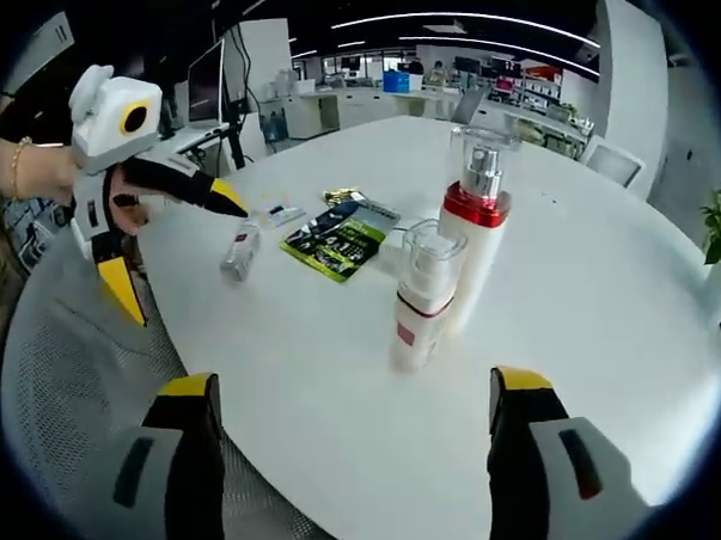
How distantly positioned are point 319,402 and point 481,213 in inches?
6.72

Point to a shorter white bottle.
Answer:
(423, 300)

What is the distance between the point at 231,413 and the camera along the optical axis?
0.528 ft

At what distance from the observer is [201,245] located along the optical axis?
0.337m

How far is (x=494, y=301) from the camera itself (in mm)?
231

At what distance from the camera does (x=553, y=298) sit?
22.4cm

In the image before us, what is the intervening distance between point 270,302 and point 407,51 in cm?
611.2

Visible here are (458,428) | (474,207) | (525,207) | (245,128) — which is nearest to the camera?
(474,207)

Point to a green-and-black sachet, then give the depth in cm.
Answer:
[340, 240], 31.4 cm

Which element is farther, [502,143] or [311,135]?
[311,135]

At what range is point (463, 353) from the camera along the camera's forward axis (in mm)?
195

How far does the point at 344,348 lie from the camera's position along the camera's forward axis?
0.682 feet

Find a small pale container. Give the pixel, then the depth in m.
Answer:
[240,252], 0.272 m

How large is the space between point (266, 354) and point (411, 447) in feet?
0.472

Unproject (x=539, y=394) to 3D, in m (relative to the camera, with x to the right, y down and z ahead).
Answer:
(0.064, 0.045, 0.064)

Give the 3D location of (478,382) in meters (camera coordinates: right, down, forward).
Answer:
(0.096, 0.092, 0.173)

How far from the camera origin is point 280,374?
0.190 metres

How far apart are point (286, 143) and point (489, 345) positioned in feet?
12.604

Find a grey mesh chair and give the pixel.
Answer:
[83,372]

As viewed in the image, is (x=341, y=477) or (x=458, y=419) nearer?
(x=341, y=477)

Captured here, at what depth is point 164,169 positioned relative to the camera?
0.520 feet

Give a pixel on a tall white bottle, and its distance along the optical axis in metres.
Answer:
(475,234), 0.132 metres
